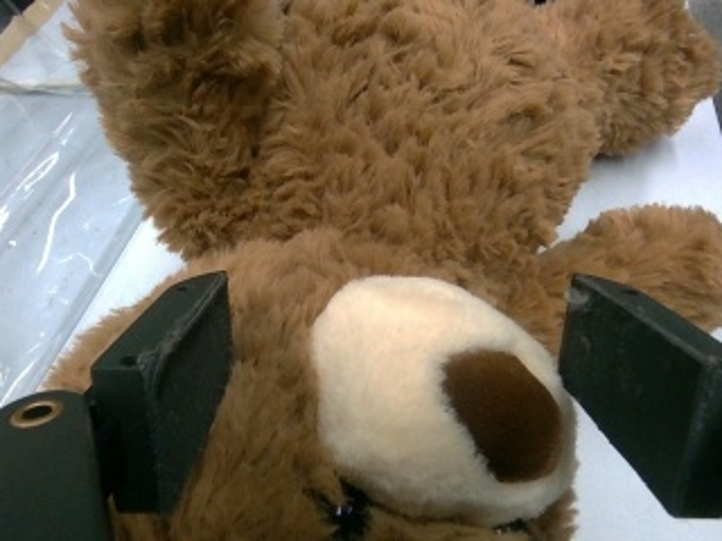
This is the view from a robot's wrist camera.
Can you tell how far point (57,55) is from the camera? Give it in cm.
38 centimeters
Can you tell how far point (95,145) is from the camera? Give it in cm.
31 centimeters
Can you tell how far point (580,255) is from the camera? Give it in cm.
17 centimeters
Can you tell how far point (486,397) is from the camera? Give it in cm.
8 centimeters
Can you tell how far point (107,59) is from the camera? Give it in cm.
12 centimeters
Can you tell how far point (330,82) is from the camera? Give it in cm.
14 centimeters
